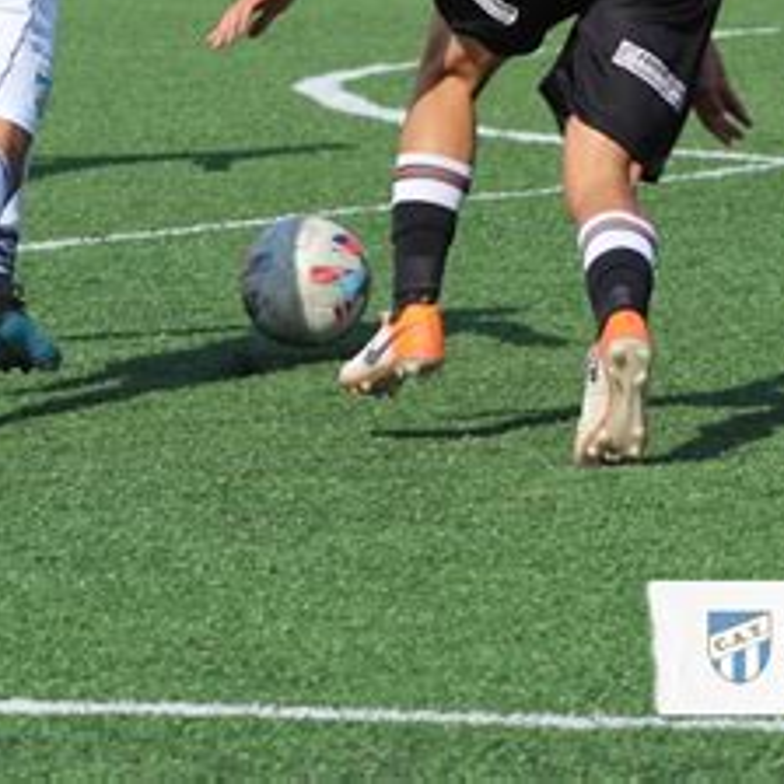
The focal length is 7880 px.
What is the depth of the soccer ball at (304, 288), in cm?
1468.7
